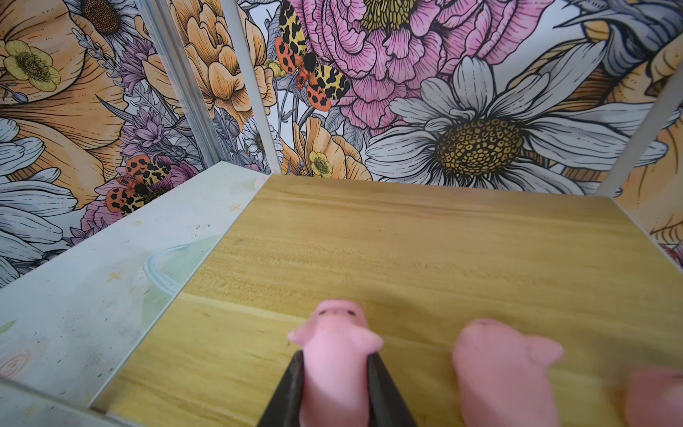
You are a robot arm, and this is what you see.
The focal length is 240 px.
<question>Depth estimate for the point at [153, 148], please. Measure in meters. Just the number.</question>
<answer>0.566</answer>
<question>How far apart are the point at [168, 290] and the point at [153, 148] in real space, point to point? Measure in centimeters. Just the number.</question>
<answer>37.8</answer>
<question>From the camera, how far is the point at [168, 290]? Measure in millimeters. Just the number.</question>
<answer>359</answer>
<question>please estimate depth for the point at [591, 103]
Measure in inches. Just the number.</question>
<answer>10.0</answer>
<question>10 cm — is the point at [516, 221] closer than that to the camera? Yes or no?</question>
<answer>No</answer>
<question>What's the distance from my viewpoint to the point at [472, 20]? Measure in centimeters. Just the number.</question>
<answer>26.7</answer>
